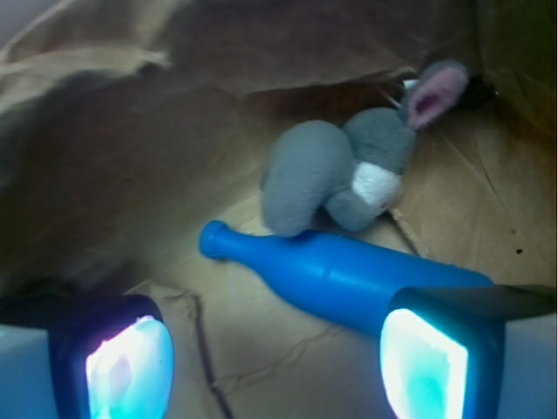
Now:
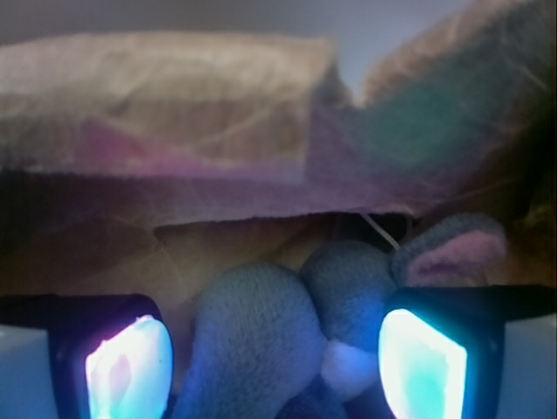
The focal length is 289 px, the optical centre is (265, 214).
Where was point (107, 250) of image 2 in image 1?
[208, 120]
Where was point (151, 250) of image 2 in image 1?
[233, 127]
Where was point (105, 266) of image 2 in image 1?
[204, 134]
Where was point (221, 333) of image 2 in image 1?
[290, 147]
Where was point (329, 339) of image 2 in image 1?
[356, 159]
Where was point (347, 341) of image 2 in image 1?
[368, 159]
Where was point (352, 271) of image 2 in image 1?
[372, 117]
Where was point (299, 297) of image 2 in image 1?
[337, 132]
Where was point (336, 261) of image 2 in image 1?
[363, 114]
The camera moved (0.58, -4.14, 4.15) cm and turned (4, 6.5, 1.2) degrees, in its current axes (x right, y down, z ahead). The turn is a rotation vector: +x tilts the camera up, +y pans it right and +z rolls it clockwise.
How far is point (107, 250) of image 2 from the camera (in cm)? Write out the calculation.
Same point in image 1: (208, 120)
Lens distortion: small
With the camera's turn undone = (208, 120) rotated by (-4, -6.5, -1.2) degrees = (173, 141)
Parallax in y = 141 - 250 = -109 px
Pixels from centre = 141 - 214 = -73 px
Depth = (focal length * move down - pixels from centre * move ahead) / parallax = (289 * (-4.14) - (-73) * 4.15) / (-109) = (-1196.46 - (-302.95)) / (-109) = -893.51 / (-109) = 8.2 cm
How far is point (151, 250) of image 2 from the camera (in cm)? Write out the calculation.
Same point in image 1: (233, 127)
Lens distortion: small
With the camera's turn undone = (233, 127) rotated by (-4, -6.5, -1.2) degrees = (199, 148)
Parallax in y = 148 - 250 = -102 px
Pixels from centre = 148 - 214 = -66 px
Depth = (focal length * move down - pixels from centre * move ahead) / parallax = (289 * (-4.14) - (-66) * 4.15) / (-102) = (-1196.46 - (-273.9)) / (-102) = -922.56 / (-102) = 9.0 cm
